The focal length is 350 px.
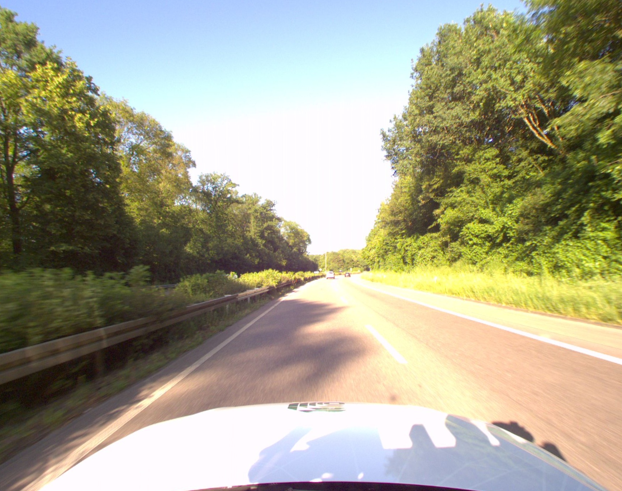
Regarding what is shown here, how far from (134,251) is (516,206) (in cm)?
3205

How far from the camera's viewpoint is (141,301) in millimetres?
6390

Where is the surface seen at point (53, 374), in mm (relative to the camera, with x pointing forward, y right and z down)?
(4412, -3354, 1669)

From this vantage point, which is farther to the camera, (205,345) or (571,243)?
(571,243)

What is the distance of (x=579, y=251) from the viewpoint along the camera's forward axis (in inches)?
610

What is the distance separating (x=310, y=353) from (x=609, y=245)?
49.4 ft

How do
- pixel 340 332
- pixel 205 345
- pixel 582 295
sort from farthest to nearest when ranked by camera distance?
pixel 582 295 → pixel 340 332 → pixel 205 345

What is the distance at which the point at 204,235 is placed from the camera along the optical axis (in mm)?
72611

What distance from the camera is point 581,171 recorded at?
1546cm

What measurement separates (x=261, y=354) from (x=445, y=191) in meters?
30.2

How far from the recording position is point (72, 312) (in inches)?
176

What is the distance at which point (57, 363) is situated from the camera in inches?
163

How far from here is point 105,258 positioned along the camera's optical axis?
3218 centimetres

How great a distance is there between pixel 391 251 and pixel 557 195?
45.1 metres

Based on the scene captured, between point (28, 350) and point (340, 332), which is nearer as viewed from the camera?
point (28, 350)

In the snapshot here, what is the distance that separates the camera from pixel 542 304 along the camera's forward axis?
12591 millimetres

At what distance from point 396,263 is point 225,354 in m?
51.7

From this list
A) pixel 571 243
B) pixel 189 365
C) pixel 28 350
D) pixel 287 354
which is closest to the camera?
pixel 28 350

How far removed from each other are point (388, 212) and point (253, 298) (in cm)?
3396

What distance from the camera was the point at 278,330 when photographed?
30.3 ft

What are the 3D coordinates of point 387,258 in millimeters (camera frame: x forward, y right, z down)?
(67947, 14828, 2613)

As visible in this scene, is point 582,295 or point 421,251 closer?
point 582,295

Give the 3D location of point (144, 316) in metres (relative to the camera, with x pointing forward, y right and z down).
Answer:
(6.39, -3.10, 1.31)
